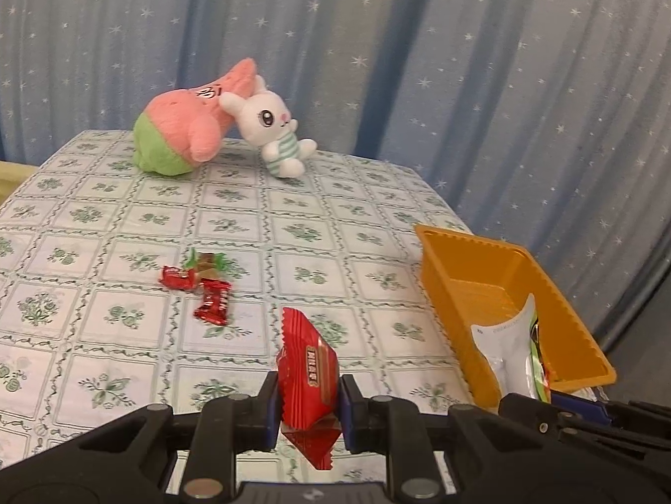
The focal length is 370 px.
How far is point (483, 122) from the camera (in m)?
0.812
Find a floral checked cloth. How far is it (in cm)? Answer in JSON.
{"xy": [58, 330], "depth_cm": 28.8}
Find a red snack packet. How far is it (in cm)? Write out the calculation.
Pixel: (307, 362)
Endpoints: (277, 370), (337, 364)
Size in pixels = sqrt((337 - 277)^2 + (370 - 364)^2) = 60 px
True size ≈ 2.3 cm
Depth = focal length * true size / size in pixels = 370 * 2.3 / 60 = 14.2 cm
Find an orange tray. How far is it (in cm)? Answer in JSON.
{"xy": [476, 280], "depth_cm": 51.2}
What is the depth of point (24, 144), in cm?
88.8
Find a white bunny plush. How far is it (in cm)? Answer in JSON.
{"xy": [266, 123], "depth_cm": 54.2}
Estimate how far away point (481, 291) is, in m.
0.503
